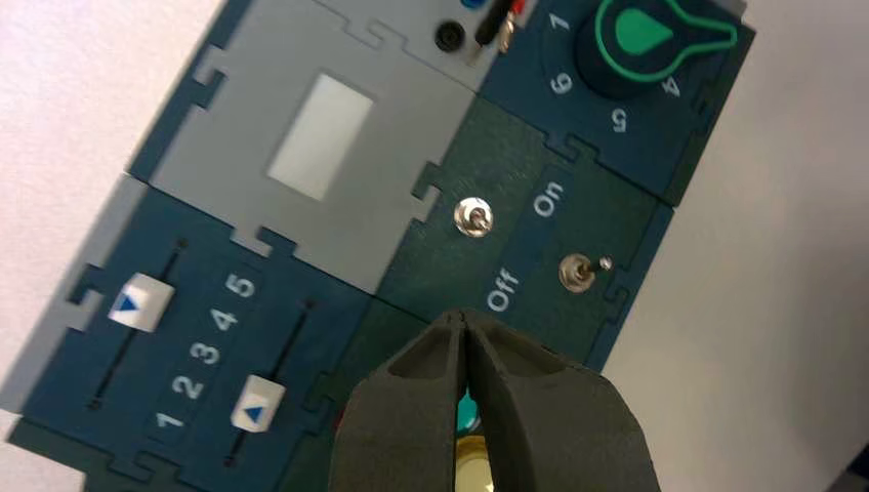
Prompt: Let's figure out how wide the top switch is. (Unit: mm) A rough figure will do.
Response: 17

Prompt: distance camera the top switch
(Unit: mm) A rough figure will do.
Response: 194

